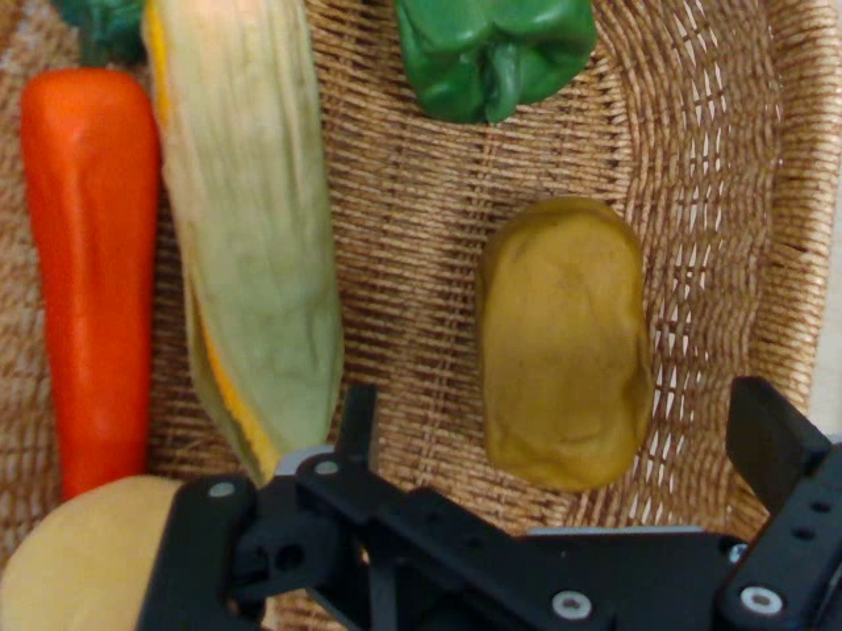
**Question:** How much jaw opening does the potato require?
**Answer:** 5.1 centimetres

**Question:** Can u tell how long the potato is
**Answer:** 9.2 centimetres

